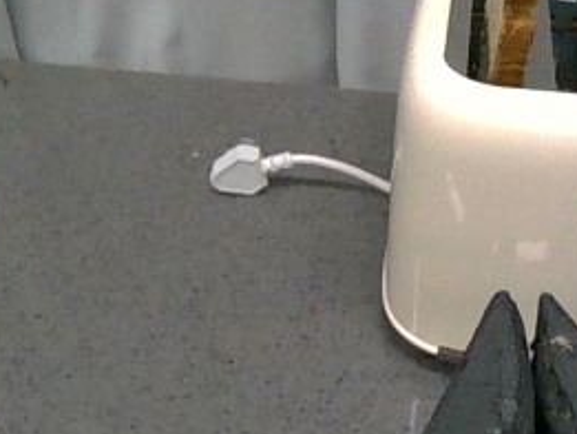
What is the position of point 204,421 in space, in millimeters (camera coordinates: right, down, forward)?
(-40, 101, 458)

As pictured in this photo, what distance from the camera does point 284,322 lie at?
0.512m

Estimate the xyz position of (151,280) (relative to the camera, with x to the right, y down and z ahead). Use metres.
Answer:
(-0.079, 0.037, 0.548)

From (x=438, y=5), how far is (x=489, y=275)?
148 millimetres

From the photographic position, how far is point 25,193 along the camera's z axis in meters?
0.630

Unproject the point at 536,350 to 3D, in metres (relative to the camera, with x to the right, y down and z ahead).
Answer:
(0.025, 0.013, 0.086)

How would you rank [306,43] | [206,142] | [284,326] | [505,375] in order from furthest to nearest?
[306,43], [206,142], [284,326], [505,375]

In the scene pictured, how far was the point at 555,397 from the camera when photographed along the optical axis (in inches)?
3.11

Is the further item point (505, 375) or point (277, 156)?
point (277, 156)

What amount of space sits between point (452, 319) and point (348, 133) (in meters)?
0.255

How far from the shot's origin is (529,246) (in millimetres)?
407

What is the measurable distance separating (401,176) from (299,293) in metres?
0.128

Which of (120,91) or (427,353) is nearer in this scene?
(427,353)

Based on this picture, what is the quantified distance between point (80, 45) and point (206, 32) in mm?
113

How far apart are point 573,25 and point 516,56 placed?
0.437 ft

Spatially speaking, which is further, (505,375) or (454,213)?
(454,213)

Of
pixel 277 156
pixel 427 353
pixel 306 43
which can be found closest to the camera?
pixel 427 353

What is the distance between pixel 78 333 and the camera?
0.516 meters

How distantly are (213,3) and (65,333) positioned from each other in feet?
1.050

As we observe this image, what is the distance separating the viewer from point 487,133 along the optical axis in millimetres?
382

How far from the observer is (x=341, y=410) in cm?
45.8

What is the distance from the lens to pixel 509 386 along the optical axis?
0.080 m

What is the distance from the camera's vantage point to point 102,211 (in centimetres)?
60.8
